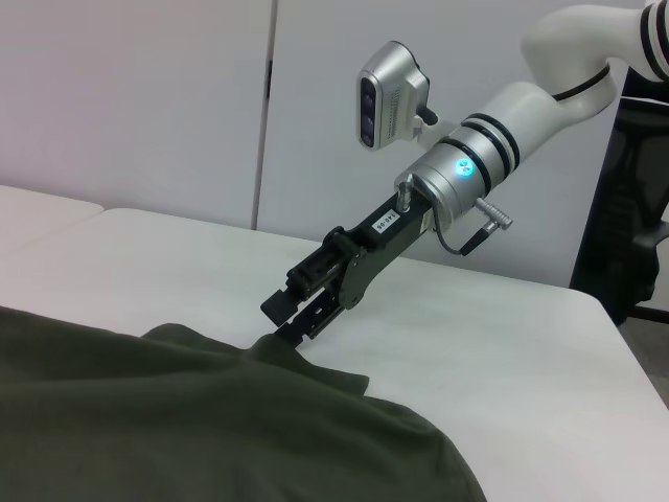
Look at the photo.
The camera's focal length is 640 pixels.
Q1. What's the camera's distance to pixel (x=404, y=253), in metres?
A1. about 0.780 m

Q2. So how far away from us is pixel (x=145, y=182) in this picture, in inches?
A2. about 31.9 in

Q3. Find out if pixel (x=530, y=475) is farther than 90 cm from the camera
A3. nope

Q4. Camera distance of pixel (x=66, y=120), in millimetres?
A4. about 803 mm

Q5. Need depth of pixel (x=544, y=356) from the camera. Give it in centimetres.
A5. about 55.2 cm

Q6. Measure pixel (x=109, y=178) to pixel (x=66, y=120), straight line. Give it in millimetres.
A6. about 86 mm

